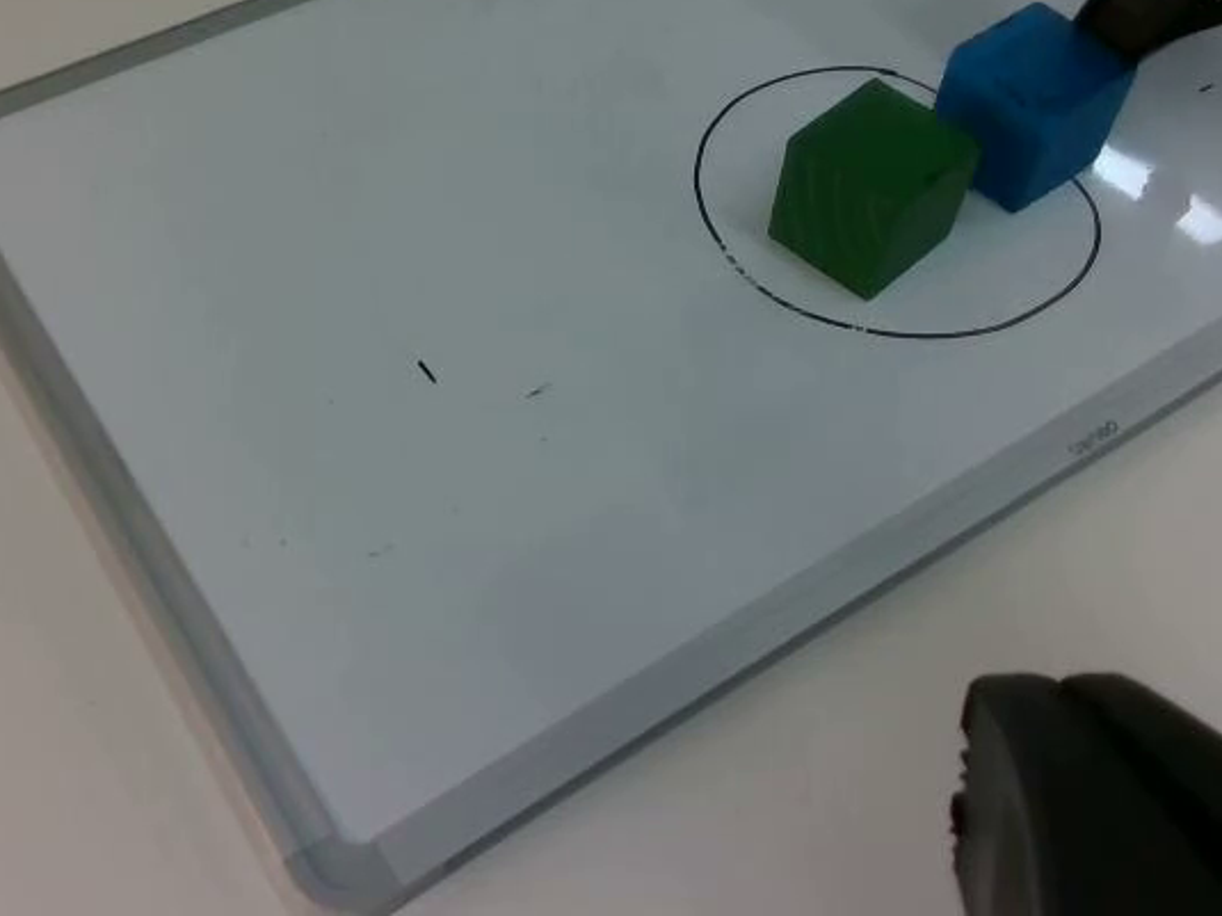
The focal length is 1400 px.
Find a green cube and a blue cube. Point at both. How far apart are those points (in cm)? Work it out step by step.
Green cube: at (875, 174), depth ≈ 48.4 cm
Blue cube: at (1033, 87), depth ≈ 51.1 cm
Offset in the image plane ≈ 7.3 cm
Depth offset = 51.1 - 48.4 = 2.7 cm
Distance = sqrt(offset in the image plane^2 + depth offset^2) = sqrt(7.3^2 + 2.7^2) = 7.8 cm
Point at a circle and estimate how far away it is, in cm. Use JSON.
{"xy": [1003, 266], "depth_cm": 52.6}
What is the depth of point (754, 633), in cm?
42.8
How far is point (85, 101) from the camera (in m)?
0.599
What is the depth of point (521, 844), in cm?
38.9
